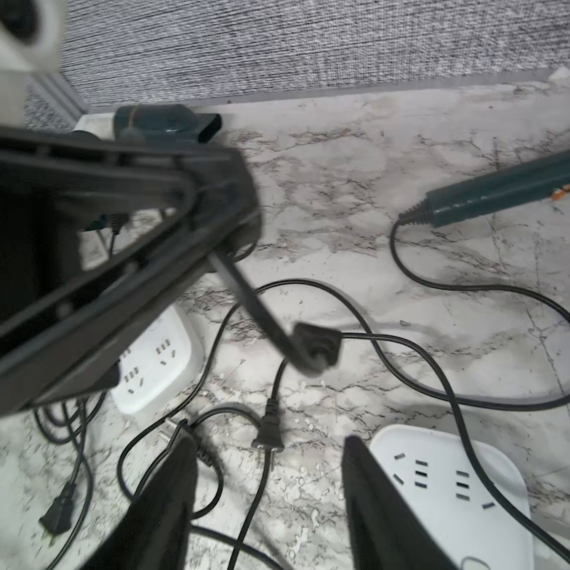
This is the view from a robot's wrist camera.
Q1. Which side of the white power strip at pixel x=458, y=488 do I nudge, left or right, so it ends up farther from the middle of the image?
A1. left

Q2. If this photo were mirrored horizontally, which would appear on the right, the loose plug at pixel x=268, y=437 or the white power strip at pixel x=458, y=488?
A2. the loose plug

